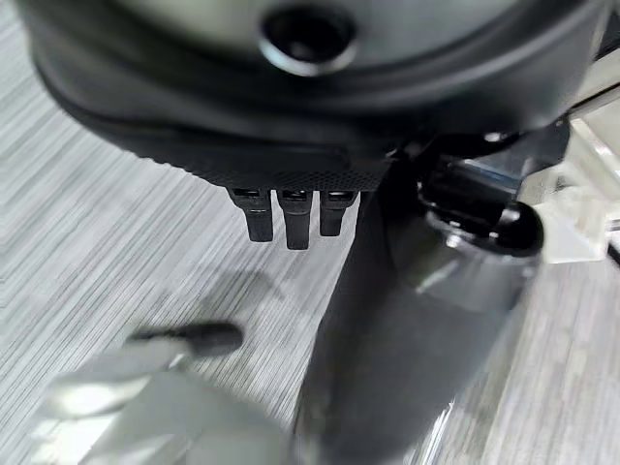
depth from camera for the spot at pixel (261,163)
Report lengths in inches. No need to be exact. About 3 inches.
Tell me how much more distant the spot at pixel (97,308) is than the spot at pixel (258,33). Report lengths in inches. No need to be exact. About 18 inches.
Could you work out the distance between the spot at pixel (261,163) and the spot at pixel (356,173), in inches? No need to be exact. About 1 inch.
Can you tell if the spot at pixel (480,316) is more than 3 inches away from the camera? No.
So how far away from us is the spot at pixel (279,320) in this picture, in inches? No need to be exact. About 25 inches.
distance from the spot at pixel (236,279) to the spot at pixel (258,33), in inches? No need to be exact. About 24 inches.
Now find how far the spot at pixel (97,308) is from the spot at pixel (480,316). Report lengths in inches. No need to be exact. About 25 inches.
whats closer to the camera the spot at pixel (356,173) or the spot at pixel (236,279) The spot at pixel (356,173).
